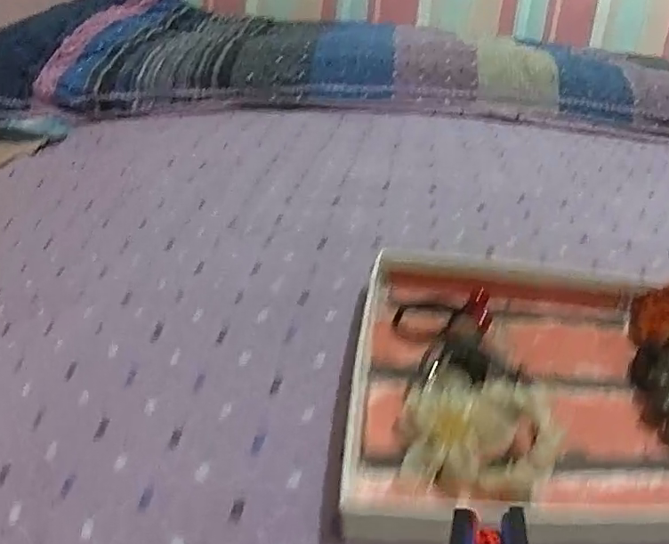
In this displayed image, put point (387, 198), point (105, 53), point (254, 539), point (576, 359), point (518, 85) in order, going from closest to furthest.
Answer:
point (254, 539) < point (576, 359) < point (387, 198) < point (518, 85) < point (105, 53)

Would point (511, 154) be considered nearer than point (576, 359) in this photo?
No

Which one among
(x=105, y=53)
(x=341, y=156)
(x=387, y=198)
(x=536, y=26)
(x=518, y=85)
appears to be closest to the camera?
(x=387, y=198)

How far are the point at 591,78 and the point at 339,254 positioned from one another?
0.807 meters

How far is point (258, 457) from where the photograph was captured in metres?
0.292

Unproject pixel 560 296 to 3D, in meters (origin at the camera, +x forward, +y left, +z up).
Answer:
(0.418, -0.182, -0.017)

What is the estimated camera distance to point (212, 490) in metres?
0.272

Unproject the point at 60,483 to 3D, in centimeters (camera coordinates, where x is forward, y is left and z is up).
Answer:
(27.5, 16.7, -10.8)

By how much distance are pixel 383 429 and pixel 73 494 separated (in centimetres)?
18.7

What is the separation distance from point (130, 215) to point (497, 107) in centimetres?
70.9

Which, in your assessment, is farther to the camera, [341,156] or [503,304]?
[341,156]

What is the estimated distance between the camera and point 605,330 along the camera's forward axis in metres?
0.391

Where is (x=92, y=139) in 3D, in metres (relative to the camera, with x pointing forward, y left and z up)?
(0.951, 0.468, 0.262)

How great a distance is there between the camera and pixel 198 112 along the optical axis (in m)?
1.058

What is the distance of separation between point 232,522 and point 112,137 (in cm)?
86.6

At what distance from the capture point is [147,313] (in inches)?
16.88

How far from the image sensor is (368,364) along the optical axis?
13.47 inches

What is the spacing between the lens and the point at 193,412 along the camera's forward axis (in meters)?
0.327

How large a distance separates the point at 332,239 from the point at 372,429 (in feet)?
0.833

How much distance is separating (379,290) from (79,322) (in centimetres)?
25.1

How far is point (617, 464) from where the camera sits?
0.271 metres

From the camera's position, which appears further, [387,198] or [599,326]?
[387,198]

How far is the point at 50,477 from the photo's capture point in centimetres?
27.8
